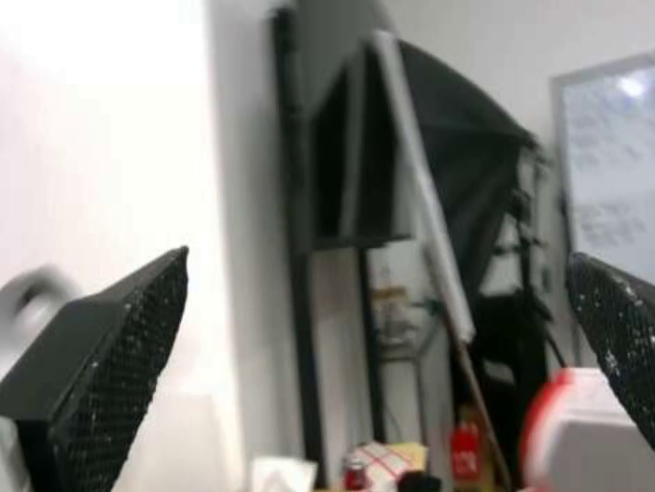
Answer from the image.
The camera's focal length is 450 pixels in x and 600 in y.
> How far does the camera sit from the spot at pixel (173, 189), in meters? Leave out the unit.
0.91
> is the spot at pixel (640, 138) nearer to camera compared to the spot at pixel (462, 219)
No
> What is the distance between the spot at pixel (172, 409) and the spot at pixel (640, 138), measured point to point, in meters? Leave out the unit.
2.31
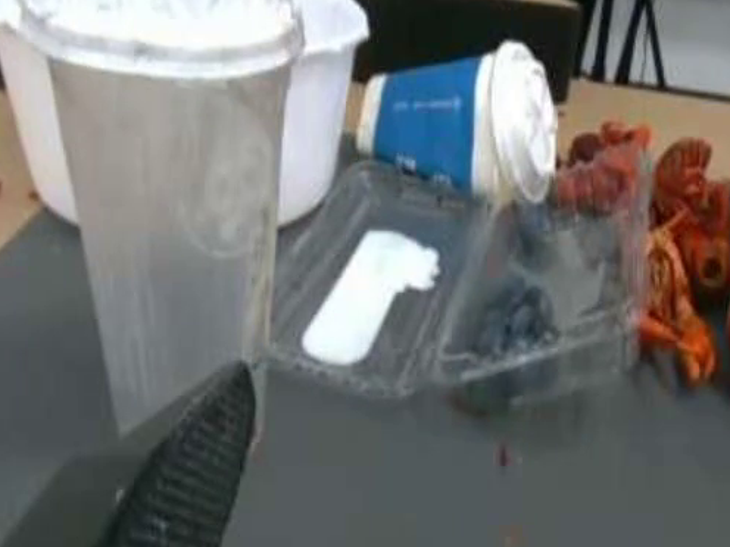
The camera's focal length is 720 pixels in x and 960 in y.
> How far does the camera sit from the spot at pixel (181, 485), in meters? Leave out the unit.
0.10
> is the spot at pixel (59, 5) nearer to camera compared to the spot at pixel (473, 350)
Yes
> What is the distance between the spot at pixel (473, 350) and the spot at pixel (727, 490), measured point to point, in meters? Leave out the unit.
0.13
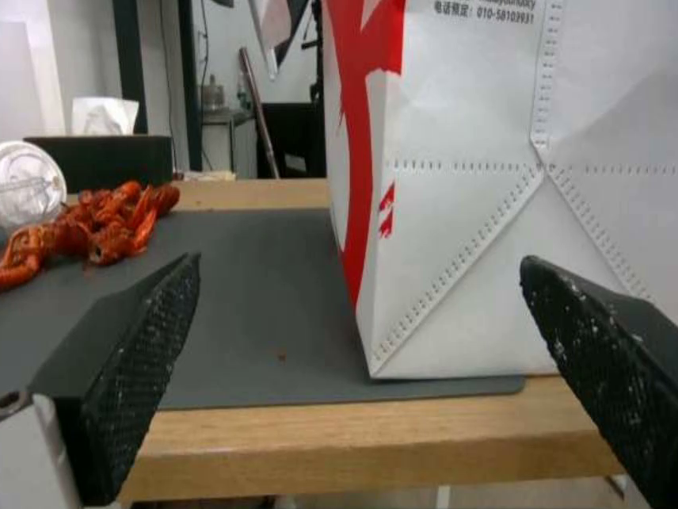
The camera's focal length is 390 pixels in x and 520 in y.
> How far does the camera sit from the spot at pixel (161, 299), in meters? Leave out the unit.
0.10
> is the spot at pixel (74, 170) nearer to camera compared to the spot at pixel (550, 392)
No
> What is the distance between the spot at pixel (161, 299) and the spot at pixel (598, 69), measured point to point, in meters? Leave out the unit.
0.22
